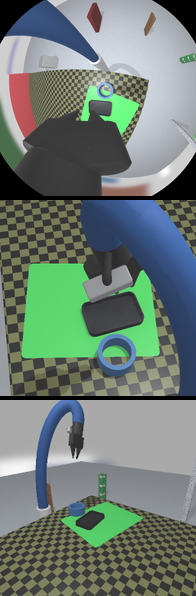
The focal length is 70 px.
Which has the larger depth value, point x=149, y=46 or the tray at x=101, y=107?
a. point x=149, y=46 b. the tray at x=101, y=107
a
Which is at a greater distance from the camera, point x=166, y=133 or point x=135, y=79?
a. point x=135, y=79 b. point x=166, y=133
b
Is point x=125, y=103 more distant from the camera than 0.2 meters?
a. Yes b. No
a
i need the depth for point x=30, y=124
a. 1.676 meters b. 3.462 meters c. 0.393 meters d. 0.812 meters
d
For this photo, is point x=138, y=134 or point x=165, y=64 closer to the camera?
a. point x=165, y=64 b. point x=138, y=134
a
